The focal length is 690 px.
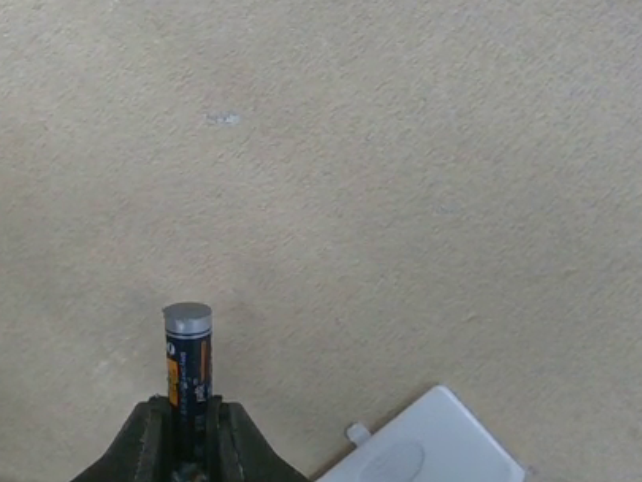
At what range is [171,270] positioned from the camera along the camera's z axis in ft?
0.54

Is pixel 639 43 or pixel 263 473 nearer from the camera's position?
pixel 263 473

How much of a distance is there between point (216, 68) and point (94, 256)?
5.3 cm

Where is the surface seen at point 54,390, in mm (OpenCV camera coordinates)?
(-68, 38, 167)

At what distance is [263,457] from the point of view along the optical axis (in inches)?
3.87

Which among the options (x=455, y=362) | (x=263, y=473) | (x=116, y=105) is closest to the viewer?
(x=263, y=473)

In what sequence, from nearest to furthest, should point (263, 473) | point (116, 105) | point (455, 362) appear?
point (263, 473) → point (116, 105) → point (455, 362)

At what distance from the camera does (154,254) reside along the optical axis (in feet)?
0.53

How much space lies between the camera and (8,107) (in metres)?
0.15

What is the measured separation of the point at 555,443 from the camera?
0.18 m

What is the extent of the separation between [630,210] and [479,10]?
0.06m

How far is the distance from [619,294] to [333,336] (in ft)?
0.22

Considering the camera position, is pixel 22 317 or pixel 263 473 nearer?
pixel 263 473

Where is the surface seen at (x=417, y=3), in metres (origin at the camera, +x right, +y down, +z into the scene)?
(0.020, -0.051, 0.158)

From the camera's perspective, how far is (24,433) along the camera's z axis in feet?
0.55

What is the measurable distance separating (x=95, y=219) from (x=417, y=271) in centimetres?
7.8

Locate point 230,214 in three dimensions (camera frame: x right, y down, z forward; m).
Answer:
(-0.022, -0.006, 0.162)

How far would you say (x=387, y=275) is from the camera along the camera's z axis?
0.17 metres

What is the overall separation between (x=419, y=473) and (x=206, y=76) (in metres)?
0.11

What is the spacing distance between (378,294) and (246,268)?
0.03m

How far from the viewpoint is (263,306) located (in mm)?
167

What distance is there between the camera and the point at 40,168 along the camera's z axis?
155mm

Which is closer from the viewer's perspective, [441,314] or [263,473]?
[263,473]
